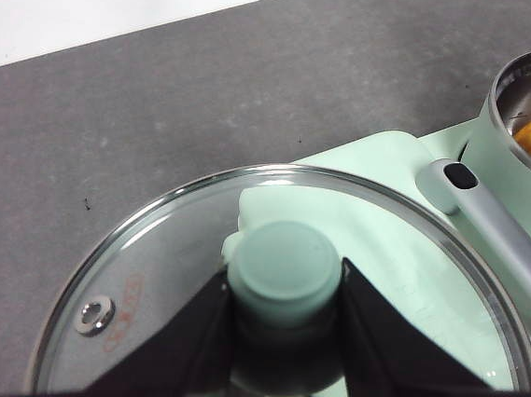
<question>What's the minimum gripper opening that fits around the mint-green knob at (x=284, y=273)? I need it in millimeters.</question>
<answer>25 millimeters</answer>
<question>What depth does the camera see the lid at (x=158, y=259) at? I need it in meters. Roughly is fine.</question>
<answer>0.16 meters</answer>
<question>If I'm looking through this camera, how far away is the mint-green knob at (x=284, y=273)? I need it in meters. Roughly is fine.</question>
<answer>0.10 meters</answer>
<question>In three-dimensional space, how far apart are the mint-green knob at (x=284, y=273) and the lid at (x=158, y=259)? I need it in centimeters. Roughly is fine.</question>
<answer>8 centimeters</answer>
